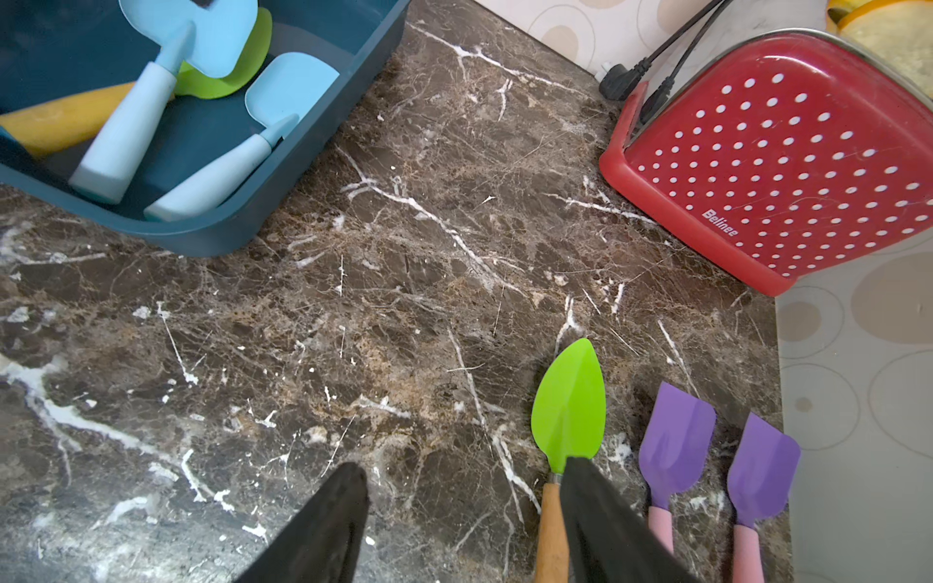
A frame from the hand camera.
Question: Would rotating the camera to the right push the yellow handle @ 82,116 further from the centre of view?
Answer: yes

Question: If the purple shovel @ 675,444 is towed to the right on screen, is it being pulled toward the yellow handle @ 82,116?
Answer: no

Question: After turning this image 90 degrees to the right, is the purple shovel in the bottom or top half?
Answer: bottom

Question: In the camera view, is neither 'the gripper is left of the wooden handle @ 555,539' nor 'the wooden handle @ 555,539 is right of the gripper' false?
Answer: yes

